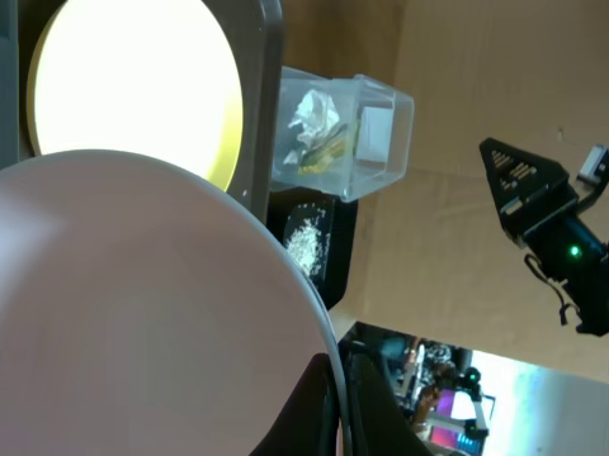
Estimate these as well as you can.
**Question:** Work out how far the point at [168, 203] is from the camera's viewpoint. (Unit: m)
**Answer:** It's 0.113 meters away.

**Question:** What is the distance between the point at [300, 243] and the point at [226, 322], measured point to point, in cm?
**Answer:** 46.6 centimeters or so.

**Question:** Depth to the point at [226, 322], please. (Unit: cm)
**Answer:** 12.2 centimeters.

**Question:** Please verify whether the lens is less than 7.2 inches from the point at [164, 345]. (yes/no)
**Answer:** Yes.

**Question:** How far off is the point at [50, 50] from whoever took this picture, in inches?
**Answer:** It's roughly 9.0 inches from the lens.

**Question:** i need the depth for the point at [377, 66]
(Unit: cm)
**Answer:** The point at [377, 66] sits about 78.5 centimeters away.

